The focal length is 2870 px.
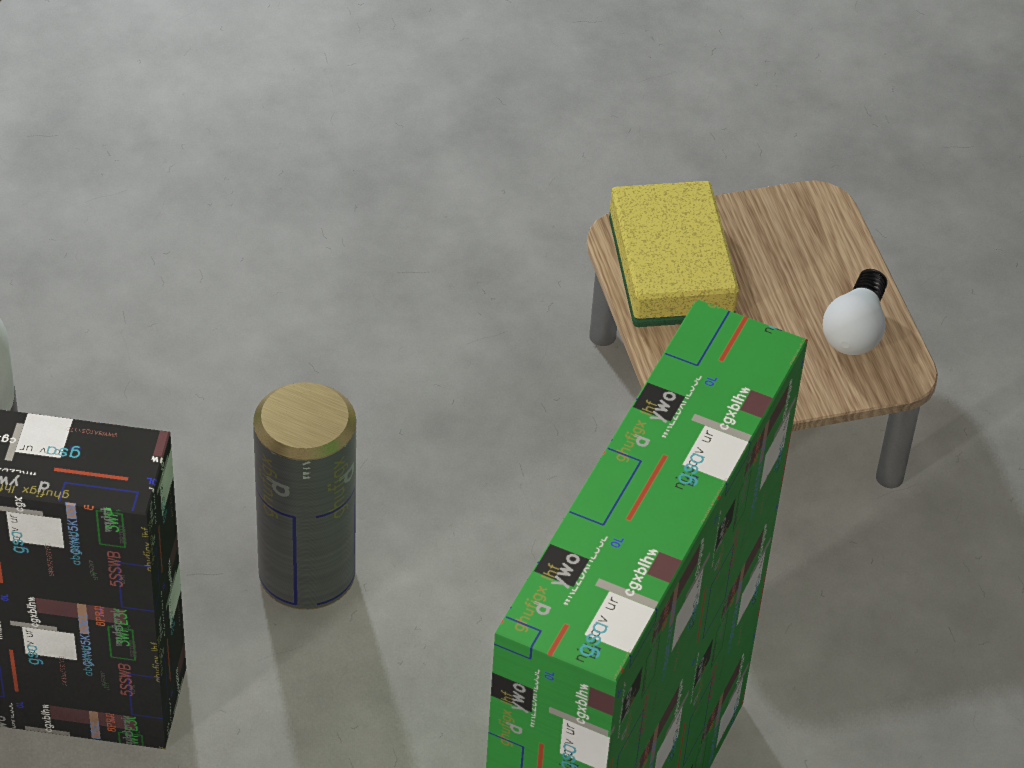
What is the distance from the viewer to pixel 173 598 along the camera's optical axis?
4.787ft

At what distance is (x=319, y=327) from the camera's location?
170.1 centimetres

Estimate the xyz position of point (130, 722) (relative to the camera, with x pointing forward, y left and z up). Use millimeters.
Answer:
(1481, 197, -175)

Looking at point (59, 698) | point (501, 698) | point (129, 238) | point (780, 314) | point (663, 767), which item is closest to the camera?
point (501, 698)

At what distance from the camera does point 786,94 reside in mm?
1857

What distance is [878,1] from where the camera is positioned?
1.923 m

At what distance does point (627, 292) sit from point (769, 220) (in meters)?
0.107

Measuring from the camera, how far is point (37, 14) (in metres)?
1.877

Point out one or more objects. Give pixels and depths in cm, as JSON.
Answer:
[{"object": "bulb", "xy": [857, 315], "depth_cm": 156.2}, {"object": "sponge", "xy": [671, 250], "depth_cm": 159.9}]

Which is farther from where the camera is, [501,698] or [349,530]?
[349,530]

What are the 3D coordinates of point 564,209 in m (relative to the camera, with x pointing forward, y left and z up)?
(1.777, -0.033, 0.108)

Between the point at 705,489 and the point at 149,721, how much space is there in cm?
37.4

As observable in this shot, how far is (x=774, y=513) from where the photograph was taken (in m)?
1.405

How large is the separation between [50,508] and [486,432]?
359 mm

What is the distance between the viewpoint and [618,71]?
1.865 m

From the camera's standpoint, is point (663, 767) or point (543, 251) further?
point (543, 251)

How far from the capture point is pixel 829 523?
1.618m

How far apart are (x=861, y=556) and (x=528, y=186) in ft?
1.124
